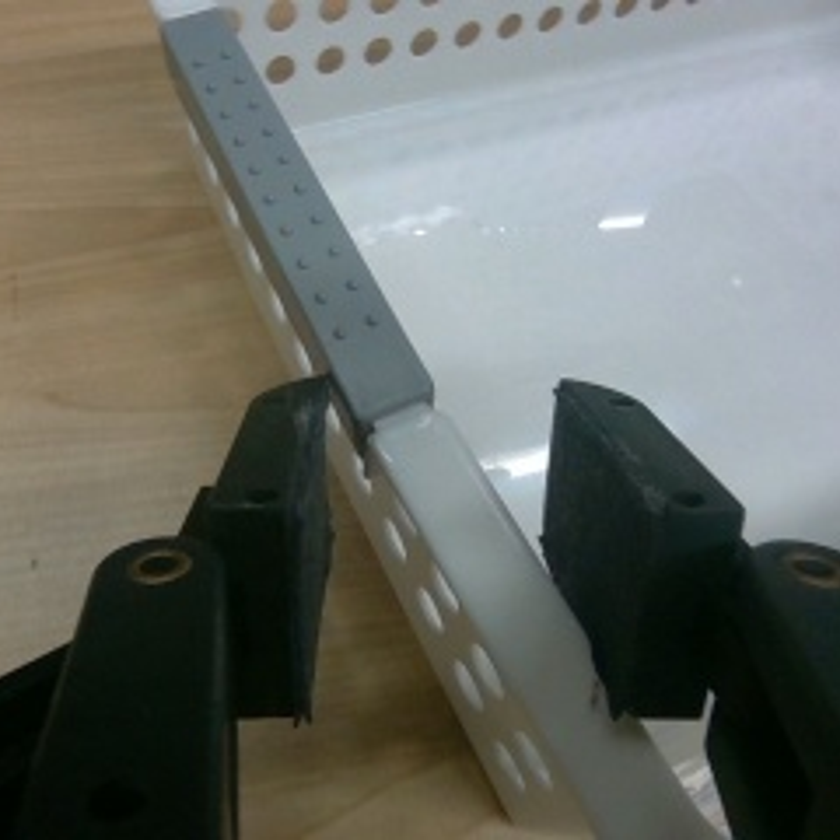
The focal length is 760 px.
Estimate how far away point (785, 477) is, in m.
0.191
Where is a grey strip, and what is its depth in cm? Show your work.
Location: (285, 194)
Opposite edges: (254, 239), (327, 199)
Size in the image = √((327 − 254)² + (239 − 199)²) = 83 px
True size ≈ 1.5 cm
Distance = focal length × true size ÷ size in the image = 760 × 1.5 ÷ 83 = 13.7 cm
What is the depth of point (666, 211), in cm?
23.0
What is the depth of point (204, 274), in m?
0.198
